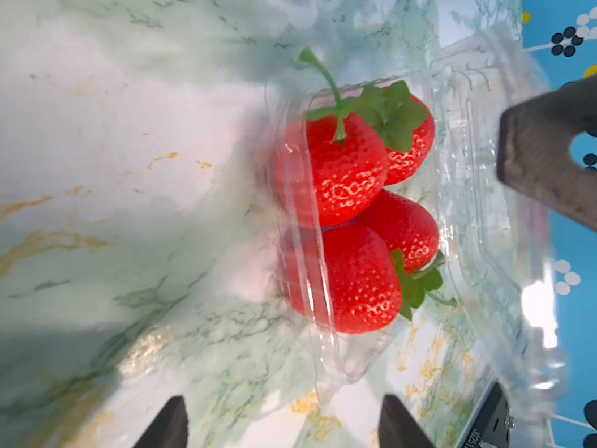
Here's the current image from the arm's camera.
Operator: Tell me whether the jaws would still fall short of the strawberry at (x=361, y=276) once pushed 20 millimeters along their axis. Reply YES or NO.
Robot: YES.
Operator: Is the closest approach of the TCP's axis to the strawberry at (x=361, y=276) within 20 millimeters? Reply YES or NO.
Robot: NO.
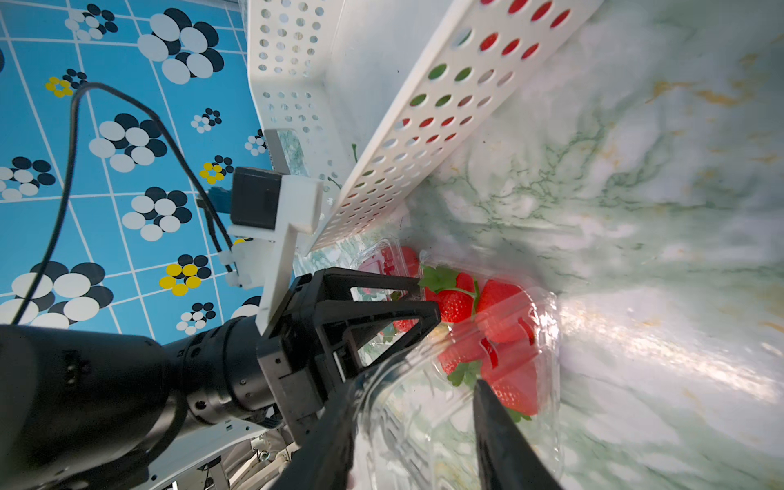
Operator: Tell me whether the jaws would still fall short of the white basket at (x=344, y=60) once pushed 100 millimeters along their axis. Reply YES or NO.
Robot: YES.
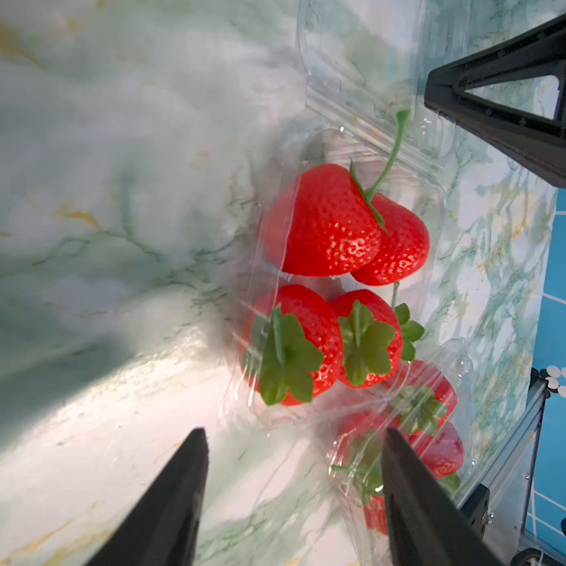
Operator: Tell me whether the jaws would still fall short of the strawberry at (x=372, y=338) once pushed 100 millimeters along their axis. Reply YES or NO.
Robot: NO.
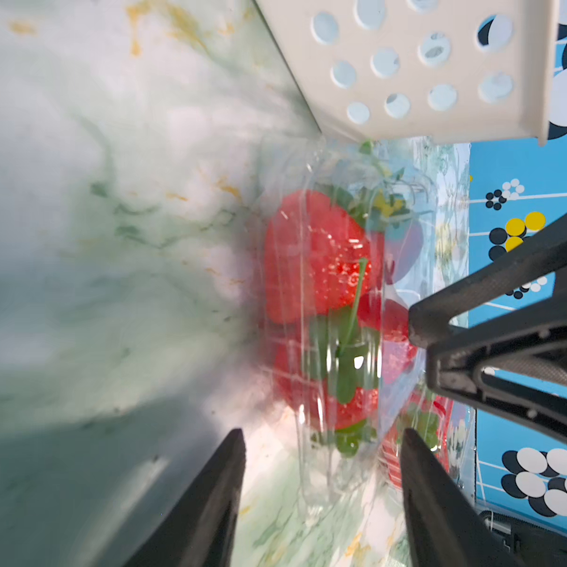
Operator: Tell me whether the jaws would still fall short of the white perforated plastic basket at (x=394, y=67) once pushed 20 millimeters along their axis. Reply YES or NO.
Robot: YES.
